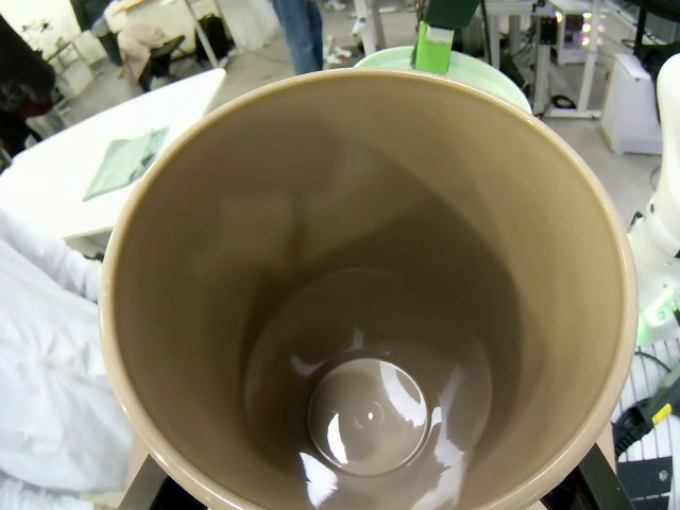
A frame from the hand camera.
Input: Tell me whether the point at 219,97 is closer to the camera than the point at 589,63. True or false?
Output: false
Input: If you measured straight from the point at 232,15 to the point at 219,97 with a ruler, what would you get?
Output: 1.04m
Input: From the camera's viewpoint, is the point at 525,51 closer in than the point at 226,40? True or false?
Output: true
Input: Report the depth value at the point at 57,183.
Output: 1.01m
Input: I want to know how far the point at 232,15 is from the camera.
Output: 3.11m
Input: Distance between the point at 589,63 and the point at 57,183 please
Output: 2.43m
